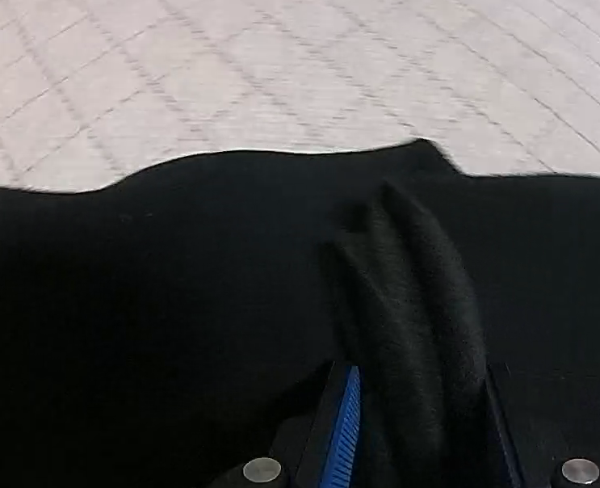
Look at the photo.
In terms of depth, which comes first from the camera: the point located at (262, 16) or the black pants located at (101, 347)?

black pants

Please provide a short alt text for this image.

A robotic gripper with a blue-lined jaw holds a fold of black fabric on a pale, patterned surface.

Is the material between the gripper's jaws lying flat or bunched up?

Bunched up

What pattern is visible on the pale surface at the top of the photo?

Crisscrossing diagonal lines forming diamonds

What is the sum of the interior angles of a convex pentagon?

The interior angles of a convex pentagon sum to 540 degrees.

